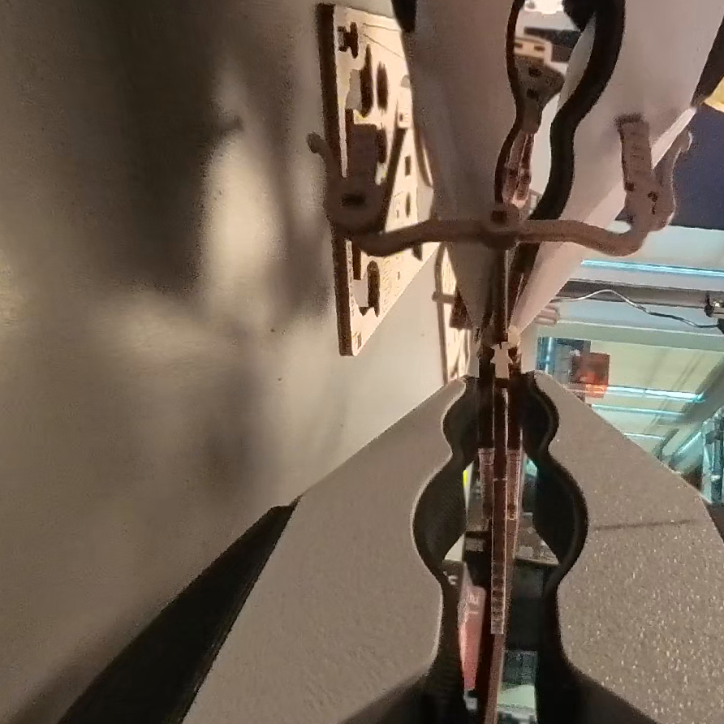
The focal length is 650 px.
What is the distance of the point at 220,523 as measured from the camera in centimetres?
13.4

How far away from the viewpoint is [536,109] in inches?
5.77

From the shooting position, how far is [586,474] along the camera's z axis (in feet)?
0.313

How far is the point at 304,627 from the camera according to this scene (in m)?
0.077

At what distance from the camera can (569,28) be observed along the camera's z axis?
0.523m

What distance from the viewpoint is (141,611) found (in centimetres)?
11.0
